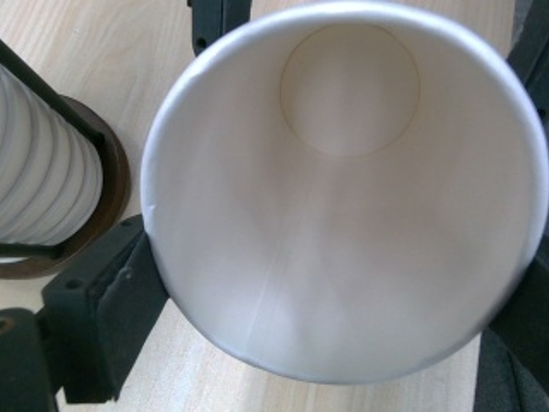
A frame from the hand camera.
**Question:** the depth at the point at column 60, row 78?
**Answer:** 23.6 cm

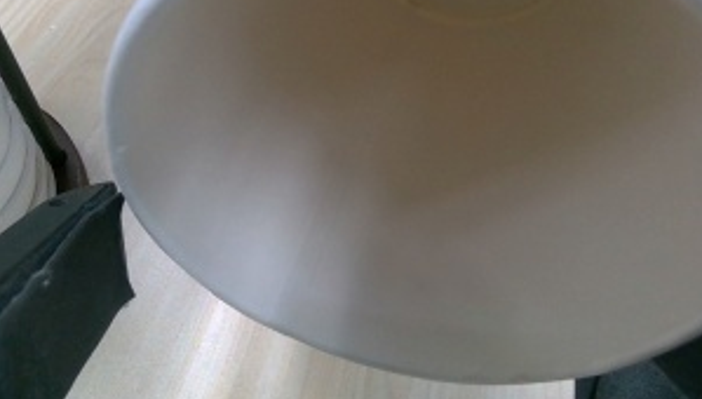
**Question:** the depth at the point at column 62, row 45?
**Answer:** 24.1 cm

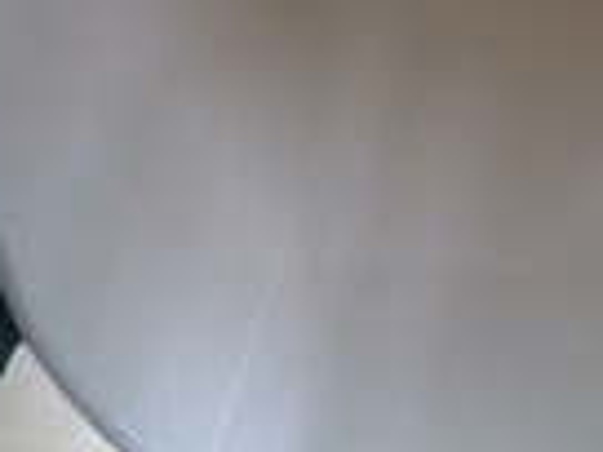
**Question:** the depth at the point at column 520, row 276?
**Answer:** 10.2 cm

